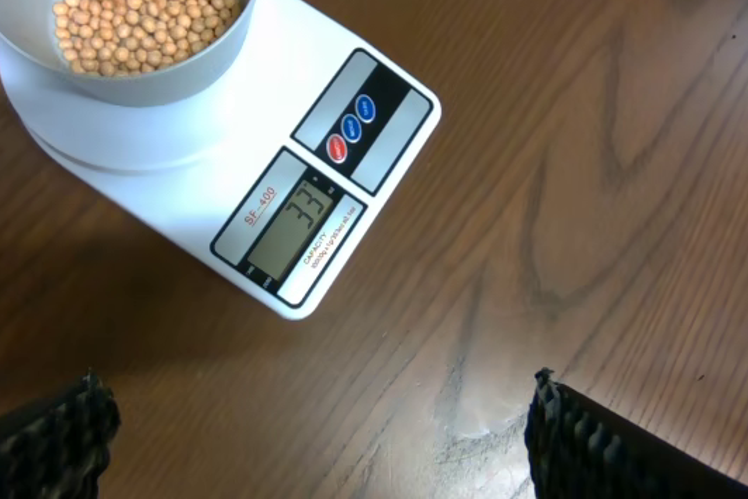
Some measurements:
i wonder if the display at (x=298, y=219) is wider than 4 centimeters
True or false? false
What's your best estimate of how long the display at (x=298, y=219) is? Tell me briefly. Taking its longest dimension, the display at (x=298, y=219) measures about 5.2 centimeters.
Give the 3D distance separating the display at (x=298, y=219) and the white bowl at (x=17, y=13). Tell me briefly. From the display at (x=298, y=219) to the white bowl at (x=17, y=13) it is 15.5 centimeters.
